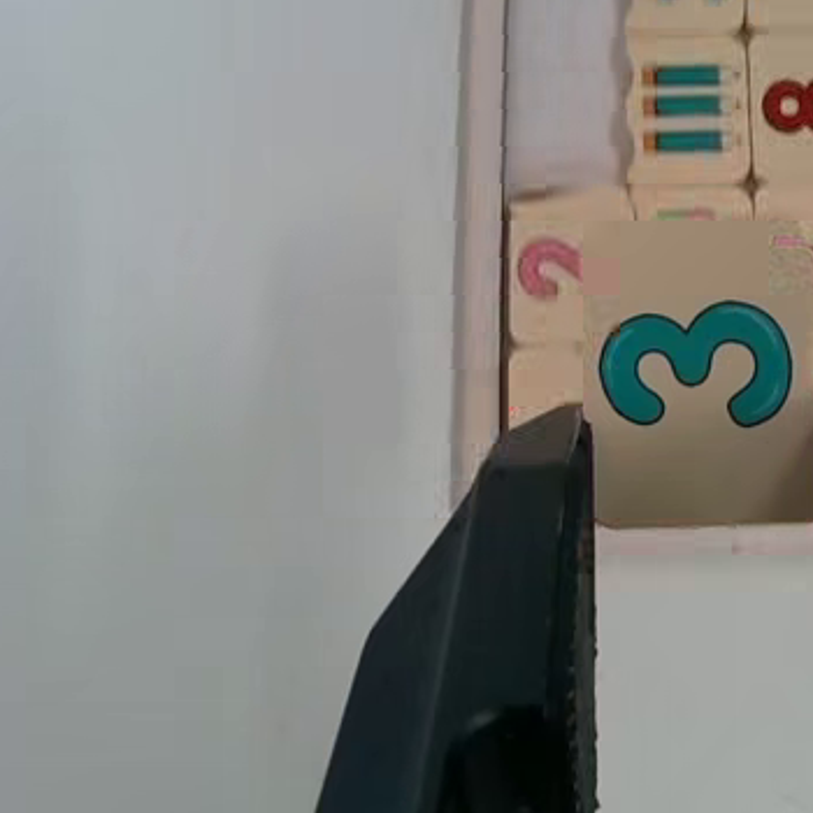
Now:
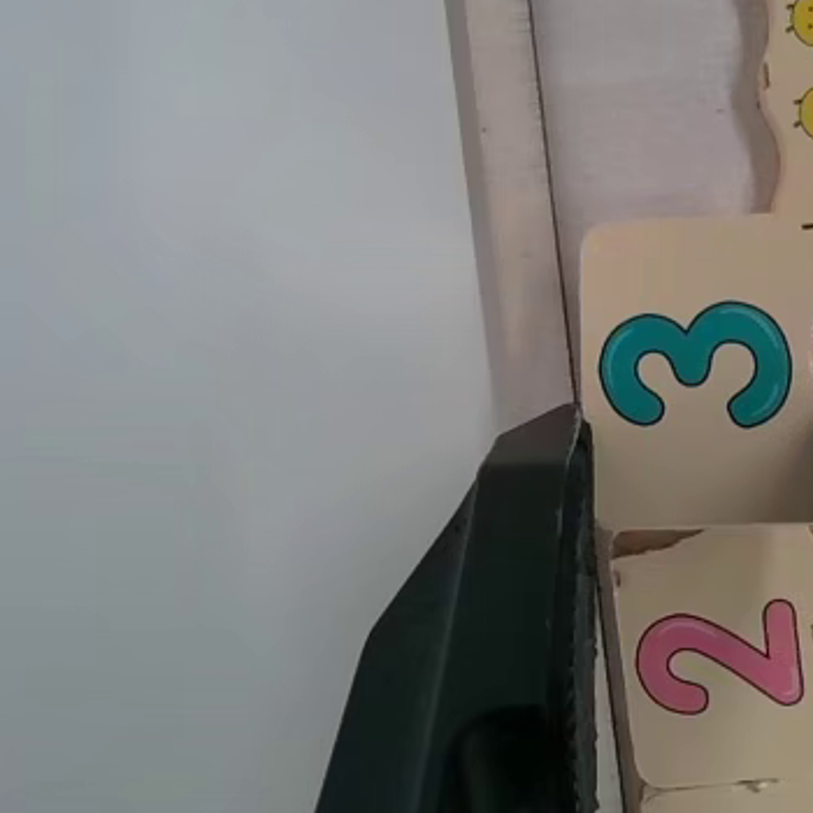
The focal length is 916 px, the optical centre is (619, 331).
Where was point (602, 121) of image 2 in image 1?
out of view
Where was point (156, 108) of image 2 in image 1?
out of view
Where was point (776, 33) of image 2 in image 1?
out of view
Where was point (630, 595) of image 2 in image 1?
[521, 227]
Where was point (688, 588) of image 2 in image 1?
[555, 225]
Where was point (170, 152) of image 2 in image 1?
out of view
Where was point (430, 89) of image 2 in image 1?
out of view
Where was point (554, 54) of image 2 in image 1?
out of view
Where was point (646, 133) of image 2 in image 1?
out of view
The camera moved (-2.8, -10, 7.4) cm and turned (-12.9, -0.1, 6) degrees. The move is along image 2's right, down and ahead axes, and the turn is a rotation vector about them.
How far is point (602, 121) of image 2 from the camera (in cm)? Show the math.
Same point in image 1: out of view, so can't triangulate
Estimated depth ≈ 11.5 cm
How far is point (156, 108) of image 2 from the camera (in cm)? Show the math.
Same point in image 1: out of view, so can't triangulate
Estimated depth ≈ 11.8 cm
